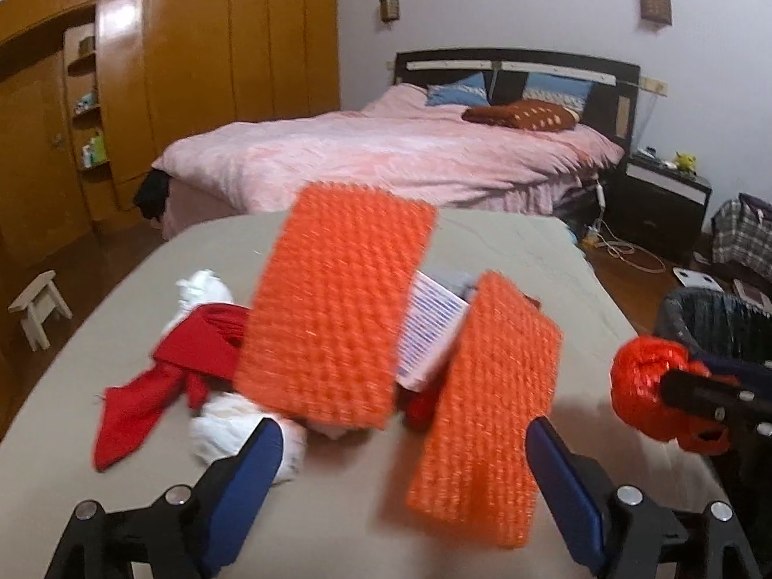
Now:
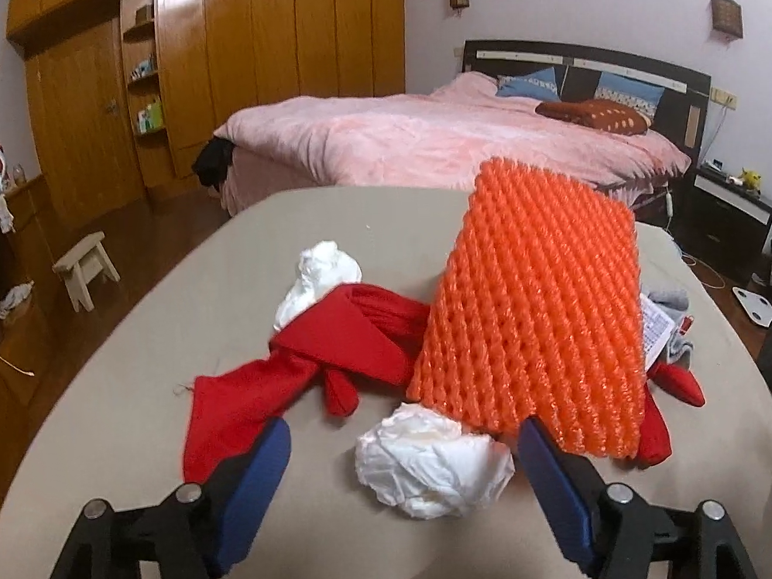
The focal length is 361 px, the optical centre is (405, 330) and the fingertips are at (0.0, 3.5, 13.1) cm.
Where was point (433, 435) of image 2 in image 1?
[231, 412]
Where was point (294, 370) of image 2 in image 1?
[167, 376]
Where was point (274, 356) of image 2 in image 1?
[155, 366]
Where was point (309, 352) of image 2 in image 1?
[175, 361]
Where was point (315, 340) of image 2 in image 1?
[180, 351]
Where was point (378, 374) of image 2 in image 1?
[223, 374]
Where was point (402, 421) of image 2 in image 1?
[214, 404]
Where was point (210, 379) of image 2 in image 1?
[116, 389]
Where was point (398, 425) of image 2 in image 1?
[211, 406]
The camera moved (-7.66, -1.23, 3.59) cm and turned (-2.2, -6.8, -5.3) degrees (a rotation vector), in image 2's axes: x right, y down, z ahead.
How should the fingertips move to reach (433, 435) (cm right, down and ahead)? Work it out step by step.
Same point in image 1: (231, 412)
Lens distortion: too large to triangulate
Depth ≈ 12.9 cm
Right of the camera = (x − centre x) × depth ÷ focal length = (433 − 405) × 12.9 ÷ 361 = 1.0 cm
Down from the camera = (y − centre y) × depth ÷ focal length = (435 − 330) × 12.9 ÷ 361 = 3.8 cm
From the fingertips = (right, down, depth) − fingertips = (1.0, 3.8, 12.9) − (0.0, 3.5, 13.1) = (1.0, 0.3, -0.2) cm
Is that point where the fingertips would close? yes
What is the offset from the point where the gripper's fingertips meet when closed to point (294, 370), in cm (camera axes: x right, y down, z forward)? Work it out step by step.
Same point in image 1: (167, 376)
Lens distortion: too large to triangulate
Depth ≈ 18.0 cm
Right of the camera ≈ -5.7 cm
Down from the camera ≈ 2.0 cm
From the fingertips = (right, down, depth) − fingertips = (-5.7, 2.0, 18.0) − (0.0, 3.5, 13.1) = (-5.7, -1.5, 4.9) cm
Is that point where the fingertips would close? no
